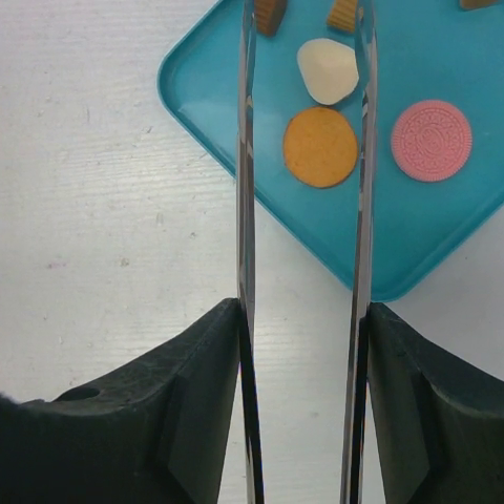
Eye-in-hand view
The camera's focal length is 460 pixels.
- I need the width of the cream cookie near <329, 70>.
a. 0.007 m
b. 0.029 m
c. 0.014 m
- b.
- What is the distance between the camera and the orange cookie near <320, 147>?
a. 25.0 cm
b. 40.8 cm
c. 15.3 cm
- a.
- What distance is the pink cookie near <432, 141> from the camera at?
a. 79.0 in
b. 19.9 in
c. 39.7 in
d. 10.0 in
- d.
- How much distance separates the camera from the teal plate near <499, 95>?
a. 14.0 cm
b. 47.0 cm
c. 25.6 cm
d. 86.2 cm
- c.
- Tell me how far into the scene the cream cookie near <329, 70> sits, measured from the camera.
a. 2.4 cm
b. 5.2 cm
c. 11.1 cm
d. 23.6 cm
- d.
